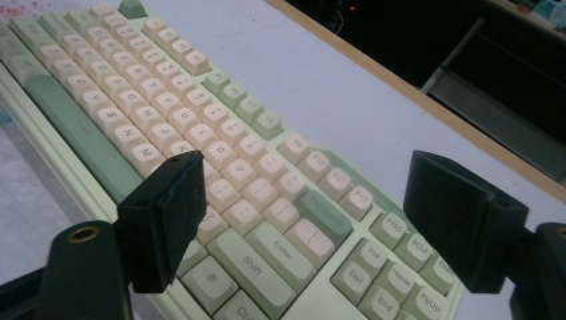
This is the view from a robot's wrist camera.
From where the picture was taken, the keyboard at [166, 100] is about 20.6 cm away.
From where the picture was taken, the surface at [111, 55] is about 22.4 cm away.
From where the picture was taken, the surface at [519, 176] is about 35.2 cm away.
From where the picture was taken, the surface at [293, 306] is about 14.7 cm away.
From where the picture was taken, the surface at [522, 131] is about 138.8 cm away.
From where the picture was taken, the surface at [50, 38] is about 21.5 cm away.
